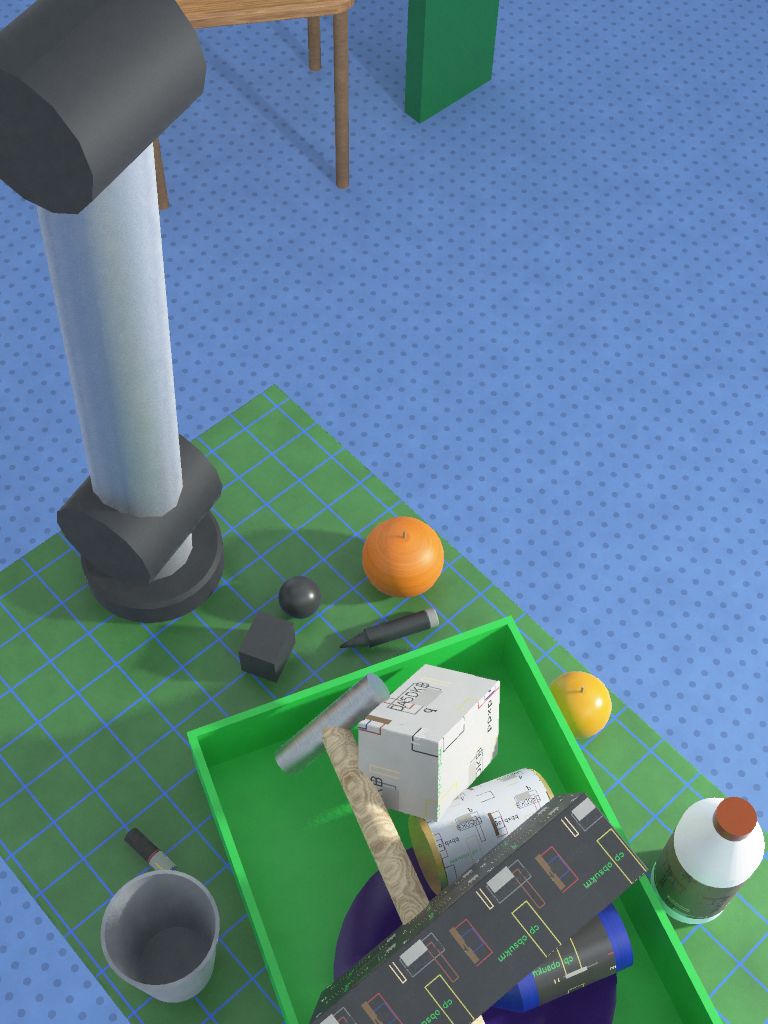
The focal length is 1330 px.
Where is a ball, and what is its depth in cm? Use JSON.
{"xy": [299, 597], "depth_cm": 122.6}
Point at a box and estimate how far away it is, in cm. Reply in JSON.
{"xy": [430, 740], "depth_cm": 102.8}
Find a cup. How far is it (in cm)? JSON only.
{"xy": [162, 934], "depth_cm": 109.2}
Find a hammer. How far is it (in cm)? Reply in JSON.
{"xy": [359, 788], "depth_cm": 105.9}
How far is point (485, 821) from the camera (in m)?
1.051
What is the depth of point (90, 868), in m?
1.125
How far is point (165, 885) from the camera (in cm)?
103.6
